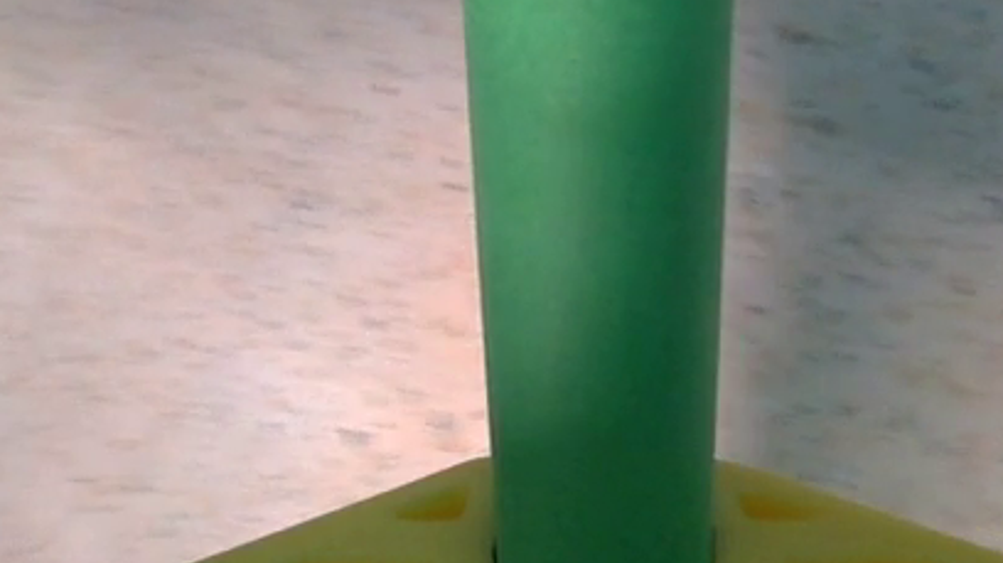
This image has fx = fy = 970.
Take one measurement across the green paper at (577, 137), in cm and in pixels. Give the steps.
Real size ≈ 1.6 cm
Endpoints: (473, 137), (723, 137)
Size in the image = 723 − 473 = 250 px
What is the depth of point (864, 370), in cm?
18.1
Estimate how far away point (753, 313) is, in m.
0.192
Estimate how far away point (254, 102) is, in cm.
25.9
